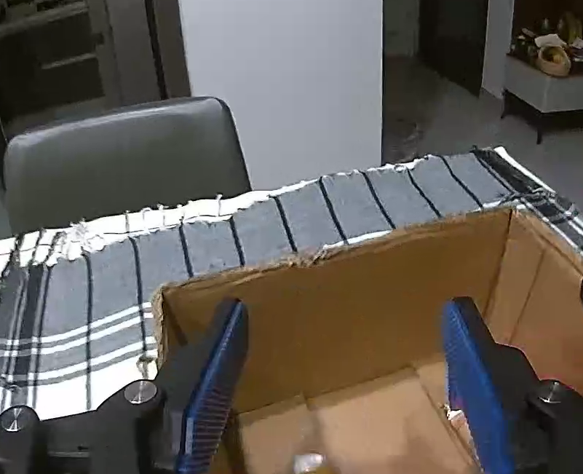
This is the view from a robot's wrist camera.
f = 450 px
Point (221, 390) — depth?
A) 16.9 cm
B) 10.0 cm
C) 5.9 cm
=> B
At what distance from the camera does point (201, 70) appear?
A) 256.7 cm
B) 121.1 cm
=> B
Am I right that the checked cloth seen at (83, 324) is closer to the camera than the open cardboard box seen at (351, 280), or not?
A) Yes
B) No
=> B
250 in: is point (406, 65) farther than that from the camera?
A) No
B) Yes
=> A
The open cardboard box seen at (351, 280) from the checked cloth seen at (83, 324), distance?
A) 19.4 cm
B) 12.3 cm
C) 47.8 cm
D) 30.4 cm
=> D
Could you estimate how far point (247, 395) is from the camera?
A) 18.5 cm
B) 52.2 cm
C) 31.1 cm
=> C
